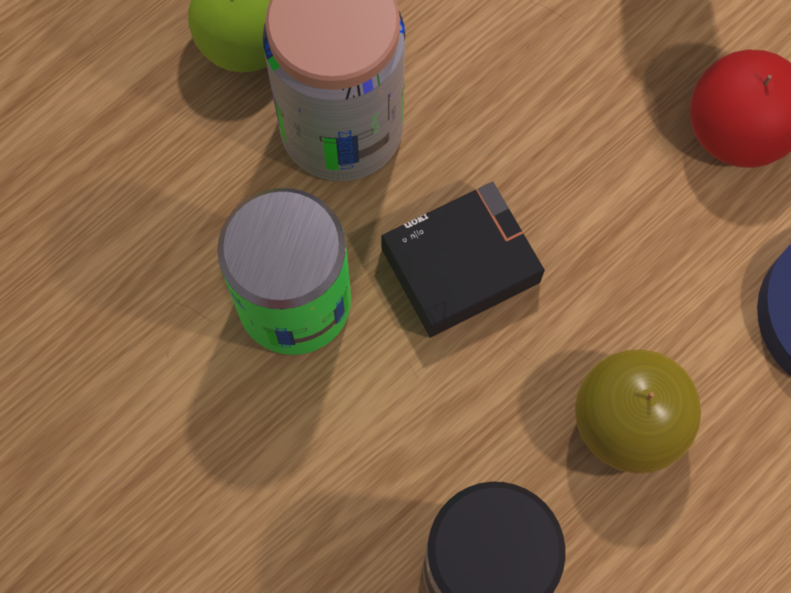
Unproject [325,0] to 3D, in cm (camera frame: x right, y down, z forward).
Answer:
(-4.0, -17.1, 73.8)

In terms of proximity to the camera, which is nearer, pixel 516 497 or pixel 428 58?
pixel 516 497

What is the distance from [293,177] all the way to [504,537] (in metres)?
0.305

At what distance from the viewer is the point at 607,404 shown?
29.61 inches

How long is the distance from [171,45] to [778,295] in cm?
44.4

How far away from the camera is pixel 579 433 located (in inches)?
31.94

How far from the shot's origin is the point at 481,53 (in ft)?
2.927

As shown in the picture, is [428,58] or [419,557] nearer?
[419,557]

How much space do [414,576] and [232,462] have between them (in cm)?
13.4

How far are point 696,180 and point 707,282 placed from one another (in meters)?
0.073

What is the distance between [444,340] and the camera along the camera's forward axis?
0.829m

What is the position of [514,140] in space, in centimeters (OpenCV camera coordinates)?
(8.1, -10.7, 87.2)

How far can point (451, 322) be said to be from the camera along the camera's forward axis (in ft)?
2.687

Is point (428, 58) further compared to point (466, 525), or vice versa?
point (428, 58)

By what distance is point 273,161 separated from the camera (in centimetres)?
86.7

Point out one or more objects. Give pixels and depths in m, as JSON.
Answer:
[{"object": "box", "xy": [462, 259], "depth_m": 0.816}, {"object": "jar", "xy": [337, 83], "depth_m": 0.727}]

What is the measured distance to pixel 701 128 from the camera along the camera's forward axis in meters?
0.831

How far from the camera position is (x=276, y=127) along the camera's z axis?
875 mm
